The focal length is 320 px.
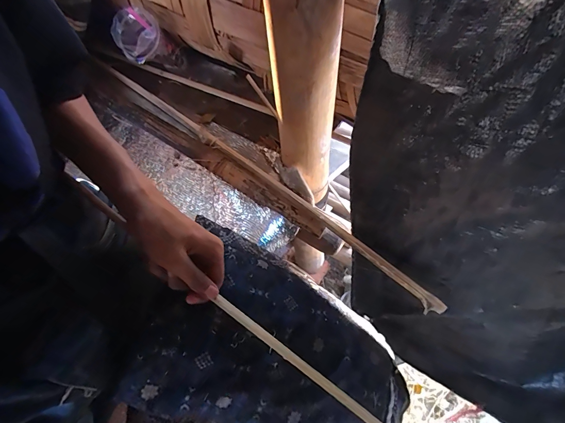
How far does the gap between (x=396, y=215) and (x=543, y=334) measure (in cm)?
23.0

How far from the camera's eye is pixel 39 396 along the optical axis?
0.274 metres

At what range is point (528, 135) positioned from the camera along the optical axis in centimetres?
27.3

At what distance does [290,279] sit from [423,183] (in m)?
0.196

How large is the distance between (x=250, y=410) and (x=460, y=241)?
30.4 centimetres

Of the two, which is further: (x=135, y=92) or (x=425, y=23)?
(x=135, y=92)

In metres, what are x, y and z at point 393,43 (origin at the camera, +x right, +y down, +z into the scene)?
(0.113, -0.171, 0.326)

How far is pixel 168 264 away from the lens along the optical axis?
30.5cm

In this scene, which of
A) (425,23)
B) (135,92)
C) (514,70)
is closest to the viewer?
(514,70)

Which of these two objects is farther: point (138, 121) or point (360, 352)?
point (138, 121)

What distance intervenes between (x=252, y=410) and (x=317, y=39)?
15.43 inches

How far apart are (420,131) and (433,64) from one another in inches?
2.48

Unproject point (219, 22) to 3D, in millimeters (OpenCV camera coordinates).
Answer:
(-105, -316, 534)

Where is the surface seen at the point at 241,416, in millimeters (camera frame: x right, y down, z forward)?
(-44, 218, 340)

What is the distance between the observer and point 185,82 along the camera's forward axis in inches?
27.01

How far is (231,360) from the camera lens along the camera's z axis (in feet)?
1.120

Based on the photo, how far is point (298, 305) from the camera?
1.280 feet

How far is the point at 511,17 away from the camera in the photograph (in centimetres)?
23.9

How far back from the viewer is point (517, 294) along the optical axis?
37.9 centimetres

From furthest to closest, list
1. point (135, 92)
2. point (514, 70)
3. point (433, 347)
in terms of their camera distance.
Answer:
point (135, 92), point (433, 347), point (514, 70)

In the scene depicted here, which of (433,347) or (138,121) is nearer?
(433,347)

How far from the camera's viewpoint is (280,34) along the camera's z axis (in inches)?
12.97

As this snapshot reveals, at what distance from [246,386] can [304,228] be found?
26.0cm
